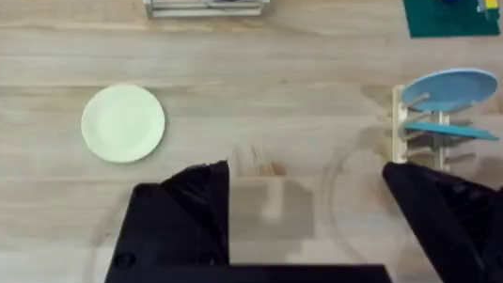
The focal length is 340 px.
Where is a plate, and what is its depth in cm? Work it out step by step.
Pixel: (124, 116)
Edges: (81, 123), (165, 123)
Size in pixels = 165 - 81 = 84 px
Actual size ≈ 11.7 cm
Distance from the camera = focal length * actual size / size in pixels = 340 * 11.7 / 84 = 47.4 cm
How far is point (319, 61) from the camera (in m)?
0.538
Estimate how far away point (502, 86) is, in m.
0.559
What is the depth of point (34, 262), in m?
0.445
